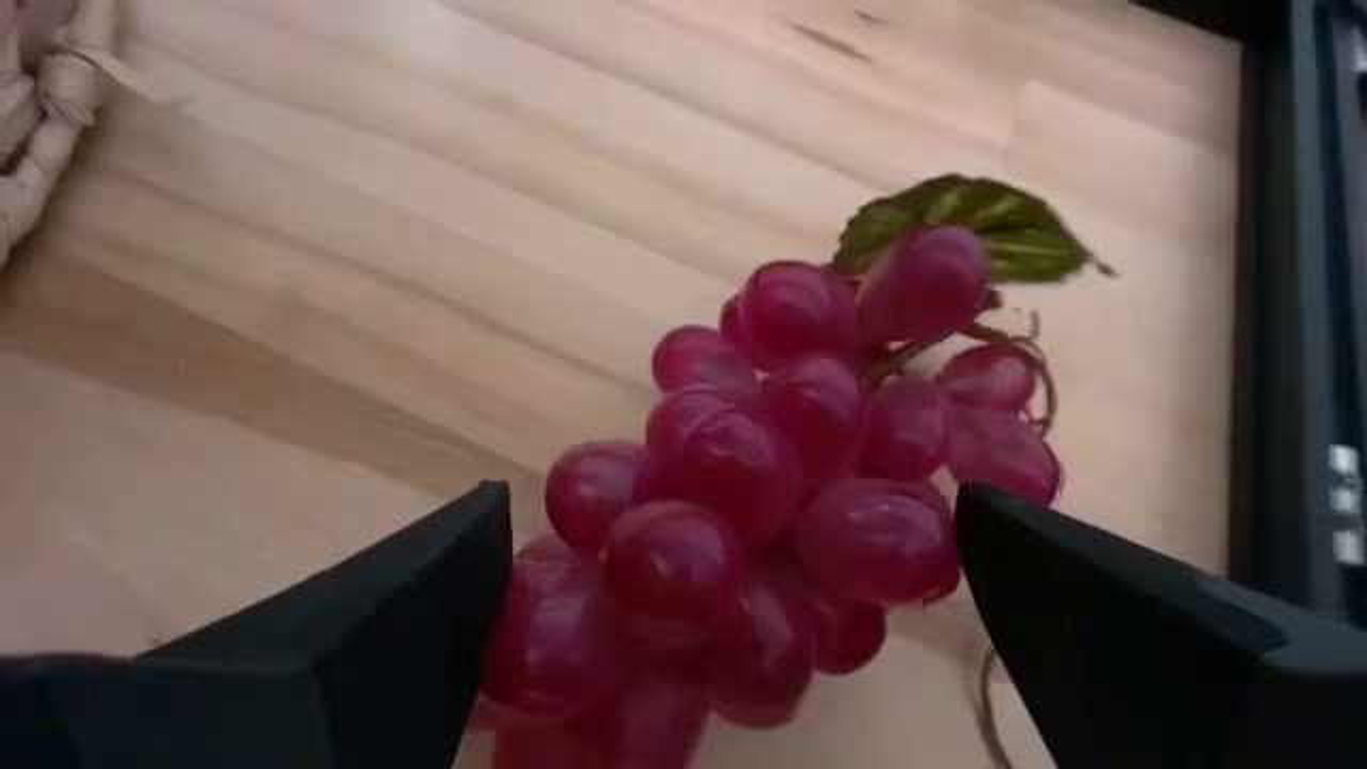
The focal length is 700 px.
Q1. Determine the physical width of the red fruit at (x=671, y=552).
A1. 19 mm

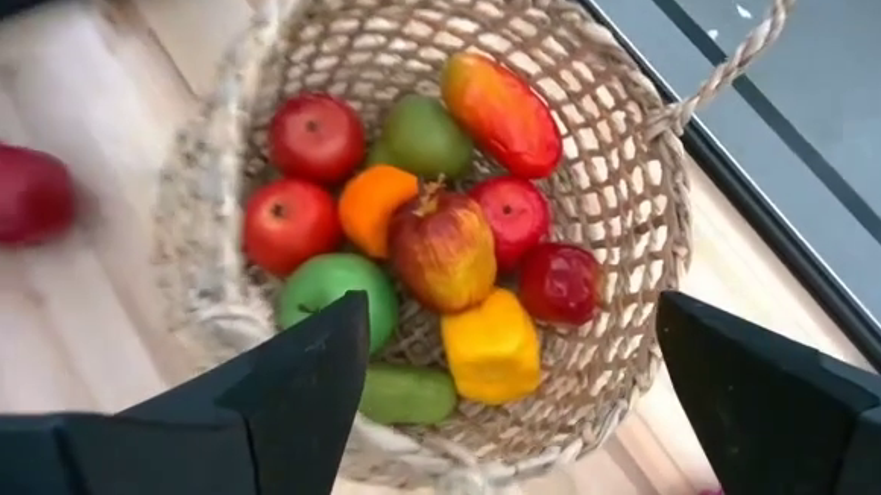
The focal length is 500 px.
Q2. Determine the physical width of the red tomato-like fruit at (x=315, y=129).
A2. 71 mm

